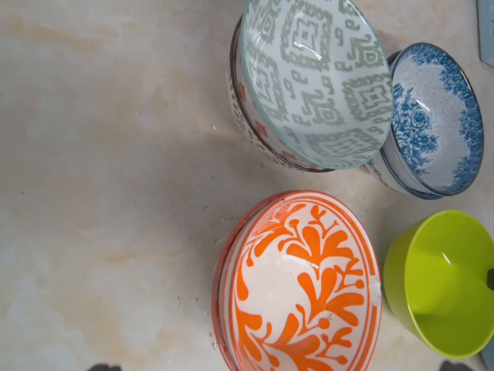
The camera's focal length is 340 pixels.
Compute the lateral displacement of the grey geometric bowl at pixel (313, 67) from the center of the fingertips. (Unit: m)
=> 0.037 right
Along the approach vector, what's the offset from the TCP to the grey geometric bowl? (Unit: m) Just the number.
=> 0.199
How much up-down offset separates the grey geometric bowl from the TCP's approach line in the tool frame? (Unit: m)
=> 0.042 up
